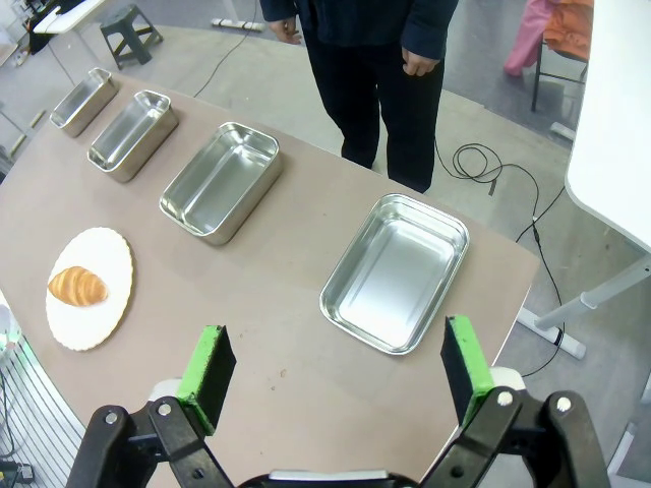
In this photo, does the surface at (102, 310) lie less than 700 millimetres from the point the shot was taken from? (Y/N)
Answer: Y
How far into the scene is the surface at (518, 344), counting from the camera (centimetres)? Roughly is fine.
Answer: I'd estimate 118 centimetres.
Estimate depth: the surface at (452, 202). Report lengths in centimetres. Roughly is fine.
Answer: Its depth is about 146 centimetres.
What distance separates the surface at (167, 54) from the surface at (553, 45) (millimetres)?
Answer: approx 2455 millimetres
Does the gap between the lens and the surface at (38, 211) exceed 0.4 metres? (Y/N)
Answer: Y
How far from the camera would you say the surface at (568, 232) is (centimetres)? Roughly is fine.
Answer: The surface at (568, 232) sits about 131 centimetres away.
